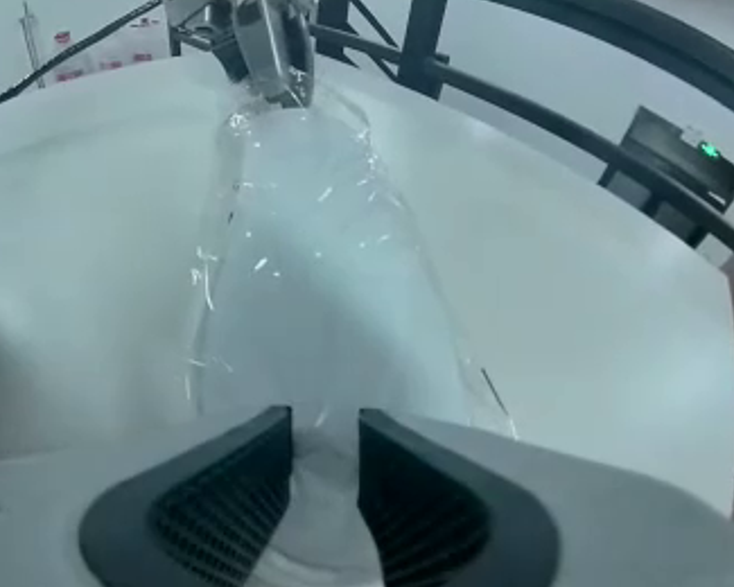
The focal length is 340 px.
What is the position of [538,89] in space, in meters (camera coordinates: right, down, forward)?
(2.837, -3.137, 4.624)

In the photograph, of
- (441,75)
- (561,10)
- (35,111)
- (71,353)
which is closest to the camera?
(71,353)

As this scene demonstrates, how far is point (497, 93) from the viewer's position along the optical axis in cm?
56.8

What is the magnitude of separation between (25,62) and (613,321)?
3.315 metres

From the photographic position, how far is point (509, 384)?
7.11 inches

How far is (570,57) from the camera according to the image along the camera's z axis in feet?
13.246

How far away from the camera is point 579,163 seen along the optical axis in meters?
5.015

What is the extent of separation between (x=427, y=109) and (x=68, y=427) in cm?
47.2

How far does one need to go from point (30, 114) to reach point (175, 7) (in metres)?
0.264

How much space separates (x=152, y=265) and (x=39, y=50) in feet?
10.077

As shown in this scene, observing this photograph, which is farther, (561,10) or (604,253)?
(561,10)

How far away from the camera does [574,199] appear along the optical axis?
1.069 ft

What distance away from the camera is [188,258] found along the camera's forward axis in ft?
0.625

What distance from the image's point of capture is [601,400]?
7.23 inches

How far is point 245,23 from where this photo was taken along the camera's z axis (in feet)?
0.633

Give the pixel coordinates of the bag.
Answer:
(310, 249)

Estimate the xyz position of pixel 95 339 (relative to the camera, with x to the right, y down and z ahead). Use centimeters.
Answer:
(-13.7, 2.8, 14.5)

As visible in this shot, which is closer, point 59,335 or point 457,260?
point 59,335
